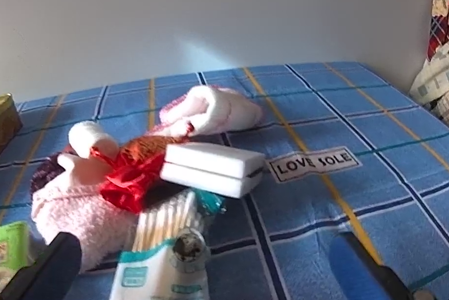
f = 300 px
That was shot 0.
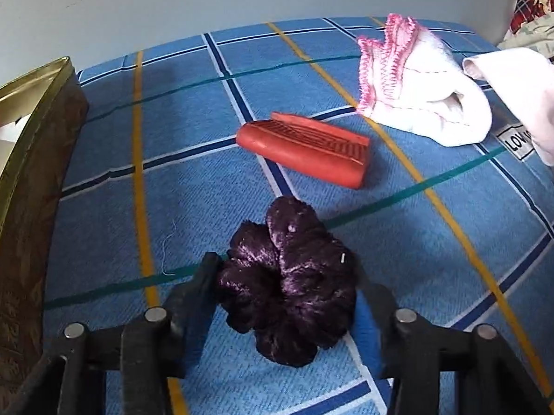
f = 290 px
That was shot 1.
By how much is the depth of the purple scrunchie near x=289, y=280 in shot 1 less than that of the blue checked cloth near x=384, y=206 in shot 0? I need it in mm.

125

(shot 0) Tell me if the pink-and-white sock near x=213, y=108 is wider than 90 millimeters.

no

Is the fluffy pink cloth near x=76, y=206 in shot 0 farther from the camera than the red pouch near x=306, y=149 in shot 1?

yes

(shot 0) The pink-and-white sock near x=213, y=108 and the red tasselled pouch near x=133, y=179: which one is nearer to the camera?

red tasselled pouch

